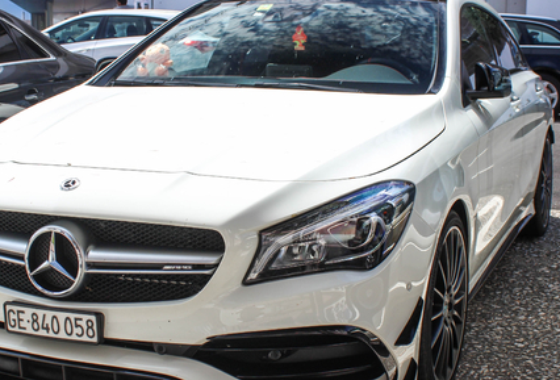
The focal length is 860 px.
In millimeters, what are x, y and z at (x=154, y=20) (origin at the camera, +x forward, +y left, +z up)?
(12357, 1804, 2433)

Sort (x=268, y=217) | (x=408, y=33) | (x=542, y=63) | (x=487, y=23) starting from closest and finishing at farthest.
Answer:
(x=268, y=217) → (x=408, y=33) → (x=487, y=23) → (x=542, y=63)

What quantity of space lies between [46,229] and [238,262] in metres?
0.59

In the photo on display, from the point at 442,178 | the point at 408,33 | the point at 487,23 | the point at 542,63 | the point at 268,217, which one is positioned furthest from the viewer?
the point at 542,63

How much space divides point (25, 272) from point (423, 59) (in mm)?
1894

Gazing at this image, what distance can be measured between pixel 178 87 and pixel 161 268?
1.36 m

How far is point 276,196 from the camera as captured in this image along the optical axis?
8.20 ft

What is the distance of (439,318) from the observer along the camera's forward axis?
3.10 meters

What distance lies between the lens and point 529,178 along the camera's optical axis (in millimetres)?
5064

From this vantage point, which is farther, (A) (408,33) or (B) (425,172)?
(A) (408,33)

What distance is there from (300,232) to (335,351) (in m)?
0.37

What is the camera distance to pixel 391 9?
3972 mm

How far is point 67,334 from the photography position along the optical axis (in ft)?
8.29

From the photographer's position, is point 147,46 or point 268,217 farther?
point 147,46

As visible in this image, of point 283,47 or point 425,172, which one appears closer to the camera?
point 425,172

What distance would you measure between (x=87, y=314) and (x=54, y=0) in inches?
855

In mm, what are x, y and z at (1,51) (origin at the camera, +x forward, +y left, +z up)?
(5513, 1794, 891)

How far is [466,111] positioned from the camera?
3.57 metres

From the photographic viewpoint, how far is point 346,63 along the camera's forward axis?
3.71 m

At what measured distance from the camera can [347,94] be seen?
3.42m

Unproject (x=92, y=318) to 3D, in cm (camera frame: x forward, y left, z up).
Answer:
(249, 55, -38)

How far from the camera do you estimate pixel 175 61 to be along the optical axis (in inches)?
156

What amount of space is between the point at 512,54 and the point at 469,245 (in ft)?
7.31
